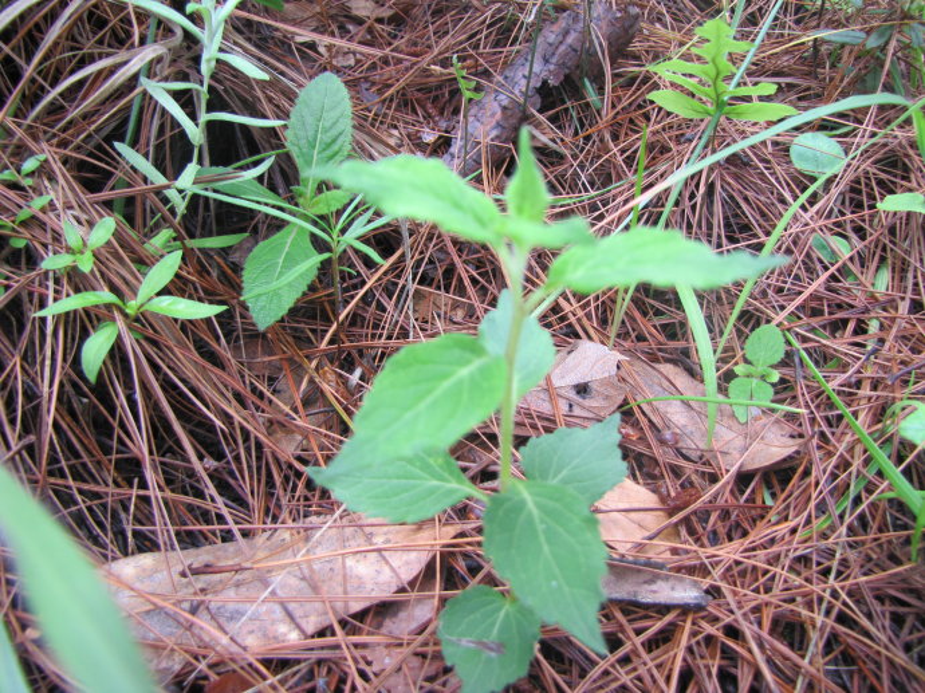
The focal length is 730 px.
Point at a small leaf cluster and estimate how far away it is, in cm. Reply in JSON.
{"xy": [314, 209], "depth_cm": 30.2}
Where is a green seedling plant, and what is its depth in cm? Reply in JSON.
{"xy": [494, 384], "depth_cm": 17.1}
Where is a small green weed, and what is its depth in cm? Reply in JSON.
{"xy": [130, 310], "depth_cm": 27.0}
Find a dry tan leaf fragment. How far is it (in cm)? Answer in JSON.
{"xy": [264, 586], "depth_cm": 24.4}
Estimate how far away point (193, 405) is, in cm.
28.8
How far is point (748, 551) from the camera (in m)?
0.257
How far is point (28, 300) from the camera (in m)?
0.278
